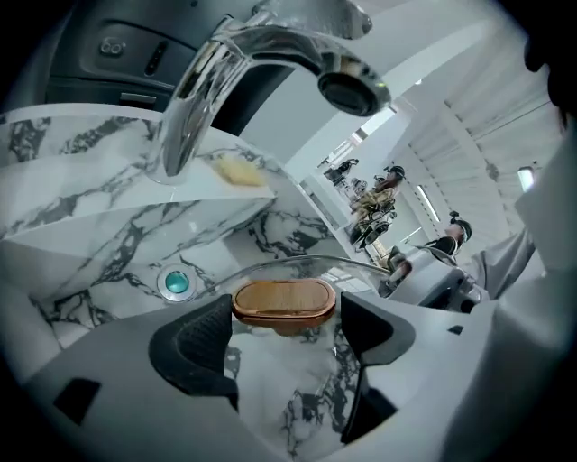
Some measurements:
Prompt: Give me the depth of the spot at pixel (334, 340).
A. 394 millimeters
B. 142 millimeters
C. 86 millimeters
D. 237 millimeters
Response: D

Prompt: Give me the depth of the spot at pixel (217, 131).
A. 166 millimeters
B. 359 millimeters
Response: A

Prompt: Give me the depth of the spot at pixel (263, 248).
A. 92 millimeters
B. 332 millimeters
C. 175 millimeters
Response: B

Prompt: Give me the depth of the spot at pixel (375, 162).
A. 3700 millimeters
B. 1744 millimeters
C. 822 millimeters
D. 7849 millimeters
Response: A

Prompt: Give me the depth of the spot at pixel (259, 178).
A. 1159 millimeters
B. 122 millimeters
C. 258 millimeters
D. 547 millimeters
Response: C

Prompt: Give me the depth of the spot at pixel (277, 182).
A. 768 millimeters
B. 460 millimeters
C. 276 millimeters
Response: C

